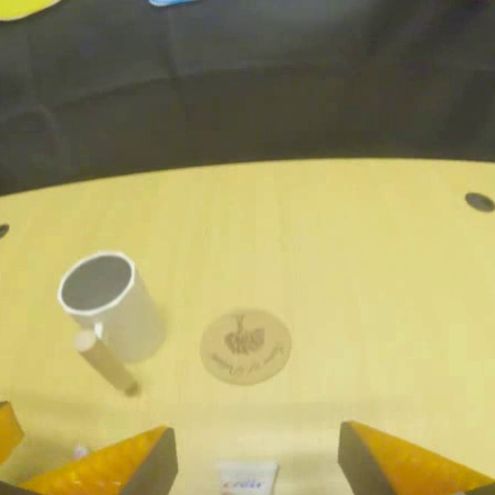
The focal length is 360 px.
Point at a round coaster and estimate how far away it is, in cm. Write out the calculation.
Position in the image: (243, 348)
Edges: (200, 347), (290, 347)
Apparent size = 290 - 200 = 90 px
True size ≈ 8.9 cm
Distance from the camera = focal length × true size / apparent size = 360 × 8.9 / 90 = 35.6 cm
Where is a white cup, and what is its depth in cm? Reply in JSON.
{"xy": [107, 280], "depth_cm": 33.2}
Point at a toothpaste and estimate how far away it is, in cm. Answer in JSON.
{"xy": [248, 477], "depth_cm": 25.5}
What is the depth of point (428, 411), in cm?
27.9
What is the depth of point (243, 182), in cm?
59.0
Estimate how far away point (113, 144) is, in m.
0.680
